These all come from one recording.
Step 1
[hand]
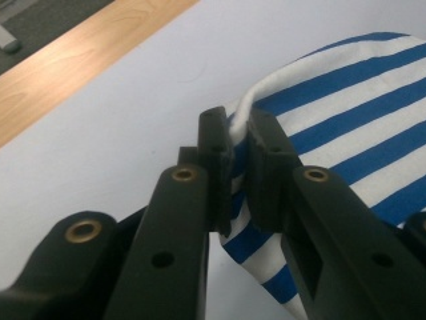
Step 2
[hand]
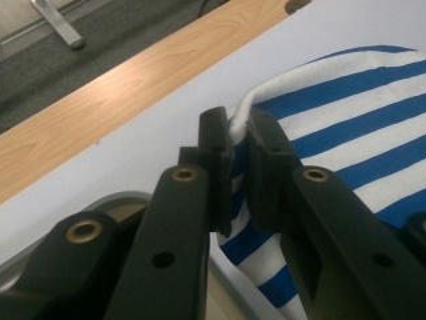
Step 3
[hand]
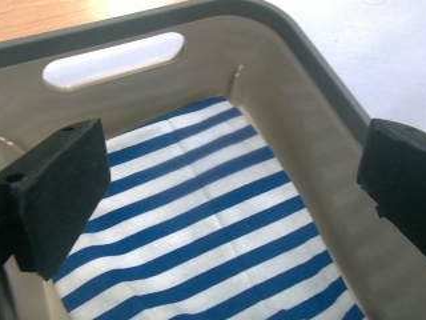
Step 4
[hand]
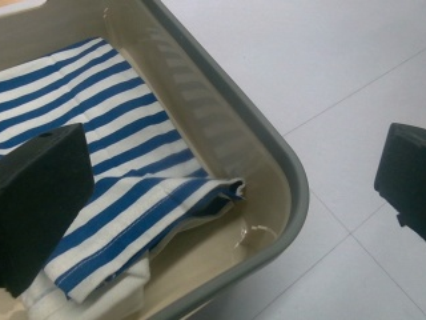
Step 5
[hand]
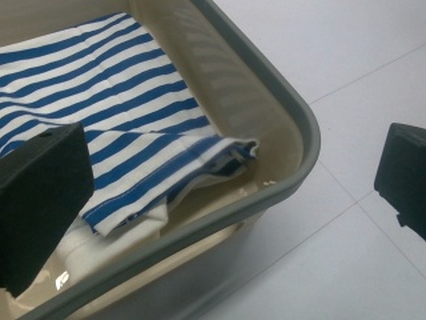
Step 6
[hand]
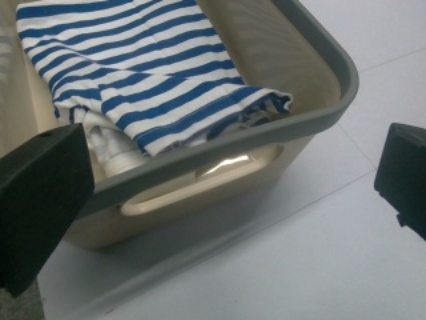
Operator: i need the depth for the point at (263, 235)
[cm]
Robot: 19.5
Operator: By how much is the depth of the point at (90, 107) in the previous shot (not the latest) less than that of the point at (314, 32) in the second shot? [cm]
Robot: 14.2
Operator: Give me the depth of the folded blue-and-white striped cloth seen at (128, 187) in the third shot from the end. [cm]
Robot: 17.1
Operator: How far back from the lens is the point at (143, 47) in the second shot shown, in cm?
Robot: 132.6
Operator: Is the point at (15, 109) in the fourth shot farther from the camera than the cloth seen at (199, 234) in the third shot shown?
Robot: yes
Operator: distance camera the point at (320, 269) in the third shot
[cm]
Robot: 17.1
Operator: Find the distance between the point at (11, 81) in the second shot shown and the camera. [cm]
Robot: 124.5
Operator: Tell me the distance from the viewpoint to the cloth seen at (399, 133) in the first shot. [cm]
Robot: 14.0
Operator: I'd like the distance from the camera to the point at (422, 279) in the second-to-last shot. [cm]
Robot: 19.4
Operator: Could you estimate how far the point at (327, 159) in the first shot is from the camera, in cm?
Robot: 13.2
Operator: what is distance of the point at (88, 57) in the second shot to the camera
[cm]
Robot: 130.5
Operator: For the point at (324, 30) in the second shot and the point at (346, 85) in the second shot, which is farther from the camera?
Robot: point at (324, 30) in the second shot
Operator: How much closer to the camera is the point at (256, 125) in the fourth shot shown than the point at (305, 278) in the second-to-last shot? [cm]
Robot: 4.1
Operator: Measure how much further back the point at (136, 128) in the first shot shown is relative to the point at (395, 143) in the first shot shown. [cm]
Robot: 11.7
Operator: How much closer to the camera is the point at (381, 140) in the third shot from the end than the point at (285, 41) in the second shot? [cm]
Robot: 10.4
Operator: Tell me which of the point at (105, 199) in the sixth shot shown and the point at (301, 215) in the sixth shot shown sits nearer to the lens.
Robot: point at (105, 199) in the sixth shot shown
